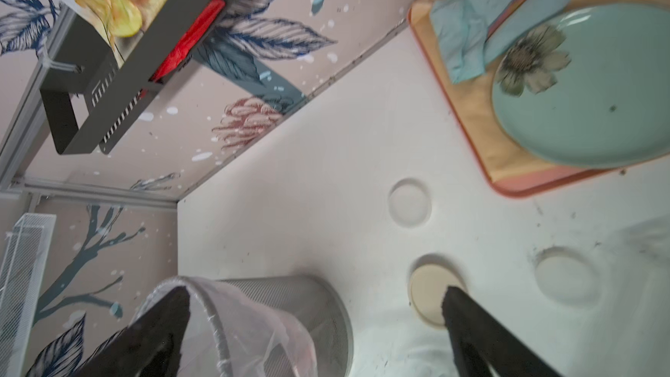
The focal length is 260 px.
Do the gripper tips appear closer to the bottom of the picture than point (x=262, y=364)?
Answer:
No.
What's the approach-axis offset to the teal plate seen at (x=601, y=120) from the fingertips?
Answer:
Approx. 0.235 m.
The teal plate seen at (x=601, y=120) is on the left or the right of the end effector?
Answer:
Going by the photo, right.
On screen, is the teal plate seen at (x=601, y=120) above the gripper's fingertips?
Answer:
Yes.
